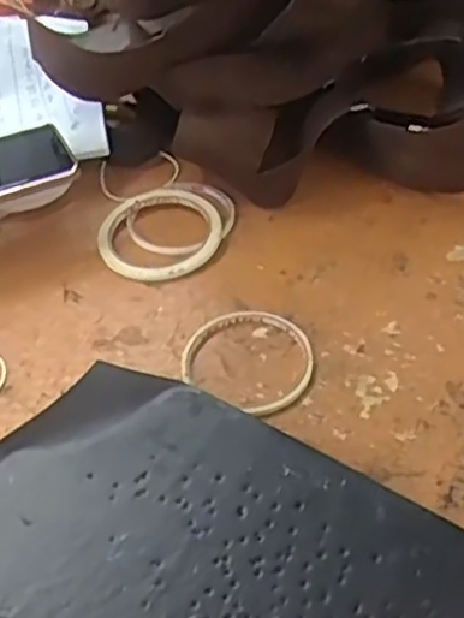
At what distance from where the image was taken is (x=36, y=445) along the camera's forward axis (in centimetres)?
46.7

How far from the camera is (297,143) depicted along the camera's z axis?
642 millimetres

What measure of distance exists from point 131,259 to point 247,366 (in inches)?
5.24

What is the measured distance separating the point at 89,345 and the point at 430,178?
0.947 feet

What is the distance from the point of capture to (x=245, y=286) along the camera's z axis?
0.570 meters

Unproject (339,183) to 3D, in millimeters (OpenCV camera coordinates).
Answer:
(83, -97, 622)

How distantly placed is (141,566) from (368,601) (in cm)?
11.3

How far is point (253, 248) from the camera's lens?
1.966 ft

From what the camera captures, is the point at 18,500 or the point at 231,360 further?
the point at 231,360

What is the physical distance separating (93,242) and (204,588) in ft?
1.015

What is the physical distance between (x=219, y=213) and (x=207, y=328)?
4.70 inches

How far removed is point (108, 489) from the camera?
438 millimetres

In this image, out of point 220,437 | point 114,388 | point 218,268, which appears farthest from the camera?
point 218,268

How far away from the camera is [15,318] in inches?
22.43

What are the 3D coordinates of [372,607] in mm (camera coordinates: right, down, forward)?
(67, 143, 386)

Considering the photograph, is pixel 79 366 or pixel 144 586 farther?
pixel 79 366

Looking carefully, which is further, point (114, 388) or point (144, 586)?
point (114, 388)

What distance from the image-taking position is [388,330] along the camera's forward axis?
0.536 m

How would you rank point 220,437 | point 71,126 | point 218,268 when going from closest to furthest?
1. point 220,437
2. point 218,268
3. point 71,126

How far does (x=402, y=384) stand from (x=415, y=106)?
12.23 inches

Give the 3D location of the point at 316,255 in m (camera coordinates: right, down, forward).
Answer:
(0.062, -0.039, 0.589)

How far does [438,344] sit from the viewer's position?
0.527 metres

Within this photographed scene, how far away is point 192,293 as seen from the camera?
0.572 meters
